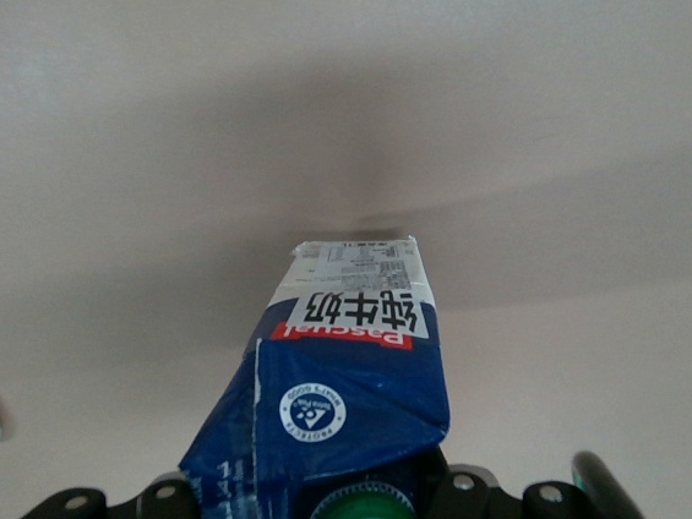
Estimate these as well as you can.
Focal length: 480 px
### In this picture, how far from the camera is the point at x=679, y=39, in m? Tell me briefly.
From the lens, the point at x=679, y=39 is about 0.254m away.

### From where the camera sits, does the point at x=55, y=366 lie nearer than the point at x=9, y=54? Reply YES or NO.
NO.

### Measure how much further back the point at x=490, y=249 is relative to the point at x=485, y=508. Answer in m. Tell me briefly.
The point at x=490, y=249 is more remote from the camera than the point at x=485, y=508 by 0.217m.

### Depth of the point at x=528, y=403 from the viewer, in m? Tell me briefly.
The point at x=528, y=403 has a depth from the camera of 0.378m.

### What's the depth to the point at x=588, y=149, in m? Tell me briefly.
The z-distance from the camera to the point at x=588, y=149 is 0.286m.

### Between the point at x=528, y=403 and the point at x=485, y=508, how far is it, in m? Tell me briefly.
Between the point at x=485, y=508 and the point at x=528, y=403, the distance is 0.303m.

